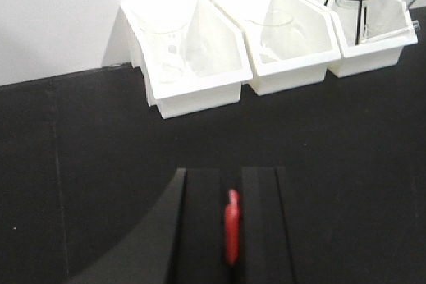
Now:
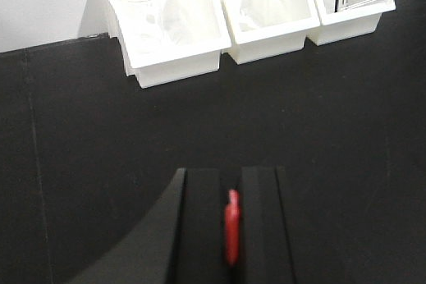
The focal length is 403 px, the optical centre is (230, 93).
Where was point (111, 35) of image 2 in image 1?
[134, 65]
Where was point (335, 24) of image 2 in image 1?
[356, 56]
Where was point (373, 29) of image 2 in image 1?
[395, 62]
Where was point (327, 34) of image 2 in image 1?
[348, 67]
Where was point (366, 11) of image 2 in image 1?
[387, 44]
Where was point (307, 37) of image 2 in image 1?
[328, 69]
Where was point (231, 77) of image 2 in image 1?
[252, 109]
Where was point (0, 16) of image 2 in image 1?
[28, 45]
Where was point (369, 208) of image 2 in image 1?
[397, 250]
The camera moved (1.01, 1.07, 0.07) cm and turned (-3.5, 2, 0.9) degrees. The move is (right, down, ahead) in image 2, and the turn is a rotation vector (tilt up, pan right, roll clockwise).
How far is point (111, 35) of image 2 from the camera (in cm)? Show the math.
Same point in image 1: (134, 65)
Lens distortion: small
Without the rotation = (134, 65) rotated by (3.5, -2, -0.9) degrees = (118, 41)
Shift in x = 118 - 111 = 7 px, too small to triangulate
Depth by eye: about 73.8 cm
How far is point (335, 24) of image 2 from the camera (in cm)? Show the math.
Same point in image 1: (356, 56)
Lens distortion: small
Without the rotation = (356, 56) rotated by (3.5, -2, -0.9) degrees = (341, 30)
Shift in x = 341 - 335 = 6 px, too small to triangulate
Depth by eye: about 69.6 cm
